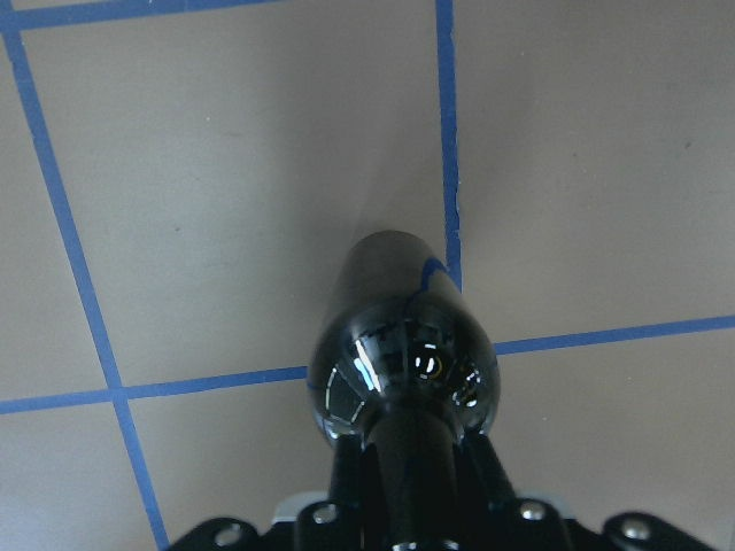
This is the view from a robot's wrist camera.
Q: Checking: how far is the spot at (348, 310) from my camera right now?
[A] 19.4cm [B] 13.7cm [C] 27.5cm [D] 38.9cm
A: A
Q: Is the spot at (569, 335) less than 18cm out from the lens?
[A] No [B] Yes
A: A
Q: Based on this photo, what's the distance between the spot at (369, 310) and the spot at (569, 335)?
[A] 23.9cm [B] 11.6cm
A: A
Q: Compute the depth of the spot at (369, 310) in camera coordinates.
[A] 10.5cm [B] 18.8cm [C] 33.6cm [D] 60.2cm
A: B
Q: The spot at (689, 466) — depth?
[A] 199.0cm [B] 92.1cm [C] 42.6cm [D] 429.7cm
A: C
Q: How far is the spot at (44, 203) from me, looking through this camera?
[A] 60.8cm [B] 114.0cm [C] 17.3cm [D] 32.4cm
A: D
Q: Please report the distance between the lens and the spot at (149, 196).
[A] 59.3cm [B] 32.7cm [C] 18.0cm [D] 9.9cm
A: B
